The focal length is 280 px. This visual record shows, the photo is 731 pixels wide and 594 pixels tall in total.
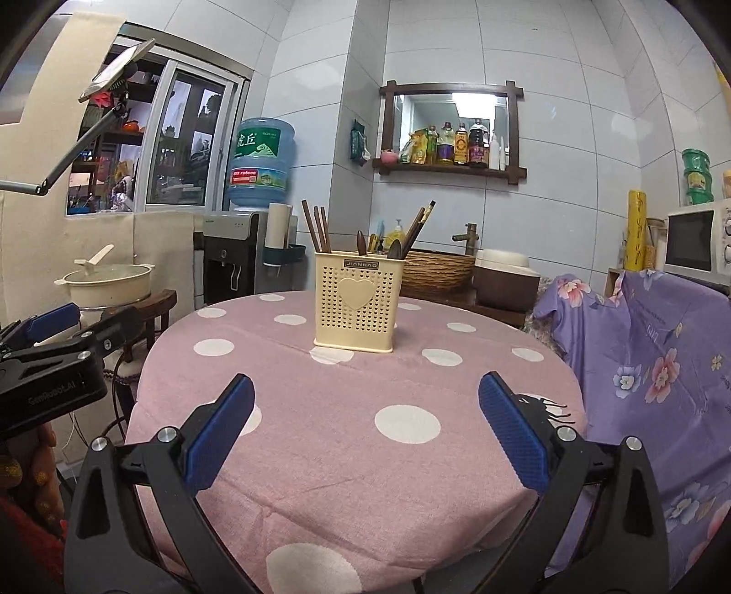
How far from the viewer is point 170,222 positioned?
3.018 ft

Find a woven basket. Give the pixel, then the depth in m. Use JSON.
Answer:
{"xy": [438, 270], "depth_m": 0.951}

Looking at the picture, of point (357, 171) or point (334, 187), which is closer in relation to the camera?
point (334, 187)

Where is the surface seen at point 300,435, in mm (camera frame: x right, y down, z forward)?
(-63, 135, 240)

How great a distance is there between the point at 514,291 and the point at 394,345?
1.683 feet

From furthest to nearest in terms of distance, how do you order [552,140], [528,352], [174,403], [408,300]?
1. [552,140]
2. [408,300]
3. [528,352]
4. [174,403]

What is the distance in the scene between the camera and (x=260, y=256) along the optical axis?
1.010 meters

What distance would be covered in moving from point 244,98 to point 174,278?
951 mm

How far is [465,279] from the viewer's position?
3.307 ft

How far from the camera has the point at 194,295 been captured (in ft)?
3.611

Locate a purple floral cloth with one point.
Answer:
(648, 365)

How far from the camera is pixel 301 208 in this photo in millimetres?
1167

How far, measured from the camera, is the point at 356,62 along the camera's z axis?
1.024 m

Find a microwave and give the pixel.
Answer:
(696,241)

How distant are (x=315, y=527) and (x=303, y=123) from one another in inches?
53.85

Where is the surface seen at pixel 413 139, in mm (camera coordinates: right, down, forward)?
(230, -767, 1224)

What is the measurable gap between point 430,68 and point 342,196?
950mm

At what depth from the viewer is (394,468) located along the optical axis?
0.208m

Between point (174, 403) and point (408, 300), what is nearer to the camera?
point (174, 403)

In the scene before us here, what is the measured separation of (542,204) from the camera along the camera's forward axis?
1.090m
